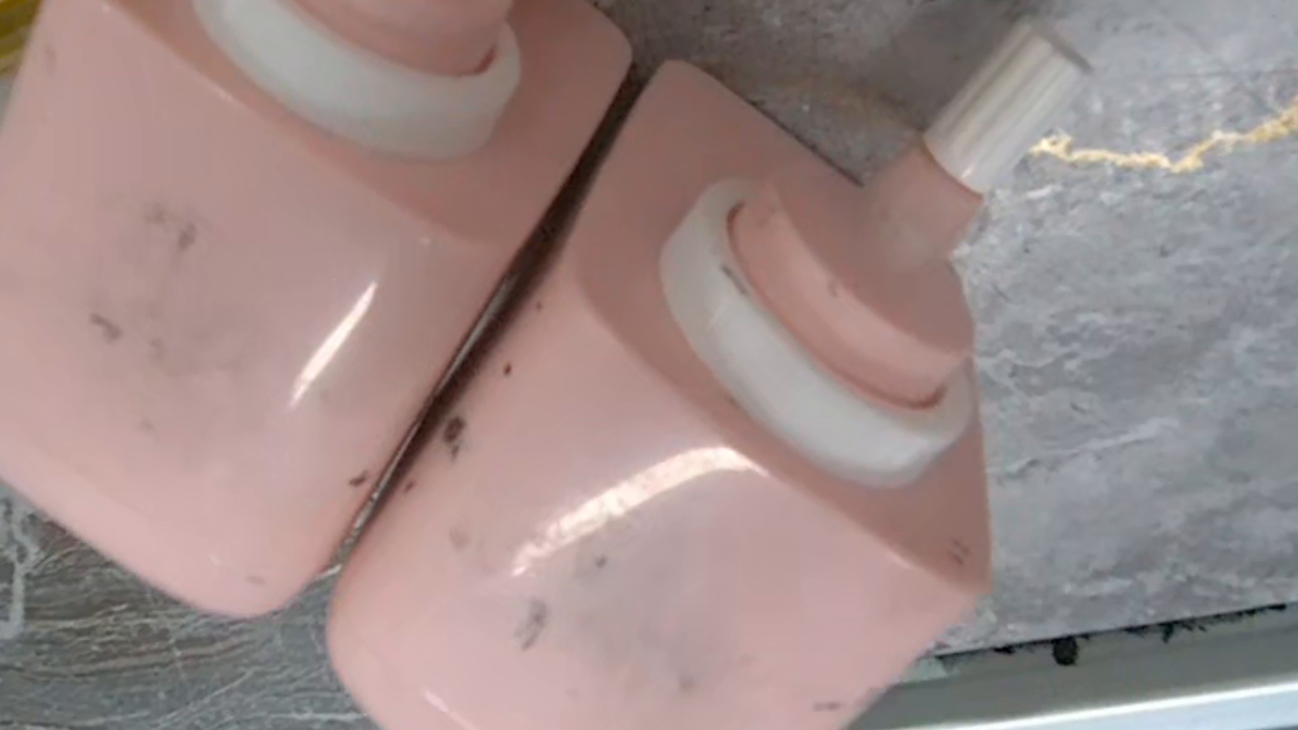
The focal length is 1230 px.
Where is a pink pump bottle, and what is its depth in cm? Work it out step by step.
Location: (679, 534)
Edge pixels: (539, 271), (988, 567)
Size in pixels = √((988 - 539)² + (567 - 271)²) = 538 px
True size ≈ 5.2 cm
Depth = focal length · true size / size in pixels = 1230 · 5.2 / 538 = 11.9 cm
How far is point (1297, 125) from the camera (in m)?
0.164
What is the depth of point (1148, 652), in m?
0.205
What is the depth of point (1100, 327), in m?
0.183
